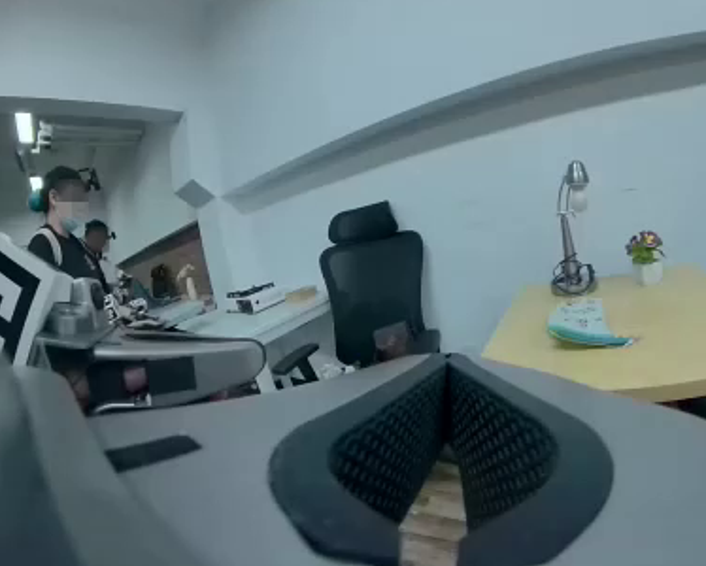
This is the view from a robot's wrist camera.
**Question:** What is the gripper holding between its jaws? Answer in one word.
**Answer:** Nothing

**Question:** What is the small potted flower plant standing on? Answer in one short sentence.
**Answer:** The potted flower plant is standing on a yellow table.

**Question:** What's the camera's distance to the surface at (395,148)? Use a full sentence.
**Answer:** Looking through the camera, the surface at (395,148) is about 1.22 metres away.

**Question:** How far into the scene is the surface at (312,99), counting from the camera? Use a full sentence.
**Answer:** Relative to the camera, the surface at (312,99) sits at a depth of 1.27 metres.

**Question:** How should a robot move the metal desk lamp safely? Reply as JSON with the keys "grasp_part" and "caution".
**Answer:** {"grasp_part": "the stem near the base", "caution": "avoid squeezing the bulb and watch for the cord"}

**Question:** Kindly provide the distance between the surface at (274,306) and the desk lamp at (567,233). Use a full sentence.
**Answer:** The 3D distance between the surface at (274,306) and the desk lamp at (567,233) comes to 1.41 metres.

**Question:** how much further is the surface at (240,193) than the desk lamp at (567,233) from the cam
Use a full sentence.
**Answer:** Behind the desk lamp at (567,233), at a greater camera distance, sits the surface at (240,193), by 1.28 metres.

